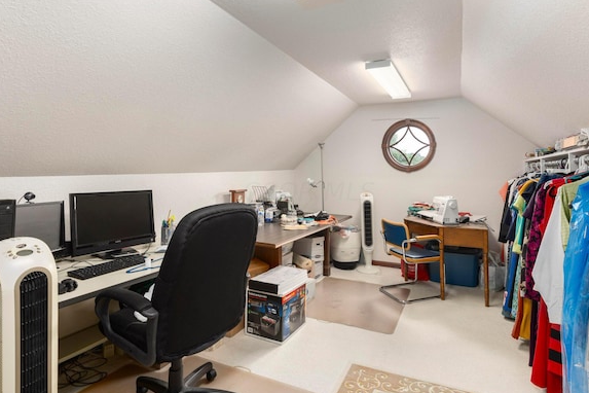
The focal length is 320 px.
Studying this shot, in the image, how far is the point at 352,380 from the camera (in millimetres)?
2019

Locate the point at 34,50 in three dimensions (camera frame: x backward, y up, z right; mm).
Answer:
(-1461, 655, -1164)

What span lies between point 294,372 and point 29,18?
2.32 m

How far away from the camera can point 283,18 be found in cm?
195

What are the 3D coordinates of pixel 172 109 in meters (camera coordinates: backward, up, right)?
(-2.28, 0.62, -0.87)

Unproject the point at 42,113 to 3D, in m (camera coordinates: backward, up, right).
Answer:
(-1.75, 0.45, -1.35)

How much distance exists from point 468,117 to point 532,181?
193 cm

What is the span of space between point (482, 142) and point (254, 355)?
11.6 ft

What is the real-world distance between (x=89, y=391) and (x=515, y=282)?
3.08 m

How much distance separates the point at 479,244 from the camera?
3.15m

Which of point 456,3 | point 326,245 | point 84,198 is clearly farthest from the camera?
point 326,245

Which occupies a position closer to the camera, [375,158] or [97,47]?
[97,47]

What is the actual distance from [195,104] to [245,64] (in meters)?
0.47

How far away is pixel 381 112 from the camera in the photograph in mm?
4384

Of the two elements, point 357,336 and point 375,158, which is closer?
point 357,336

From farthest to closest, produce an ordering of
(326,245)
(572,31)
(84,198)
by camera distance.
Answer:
(326,245) → (84,198) → (572,31)

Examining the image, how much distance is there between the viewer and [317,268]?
3914mm

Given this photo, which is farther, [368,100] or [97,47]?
[368,100]

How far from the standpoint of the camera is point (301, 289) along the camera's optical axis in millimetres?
2695

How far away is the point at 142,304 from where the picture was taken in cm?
140

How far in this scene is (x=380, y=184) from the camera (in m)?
4.47

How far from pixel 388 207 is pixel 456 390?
9.12ft

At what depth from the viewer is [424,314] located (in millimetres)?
2924
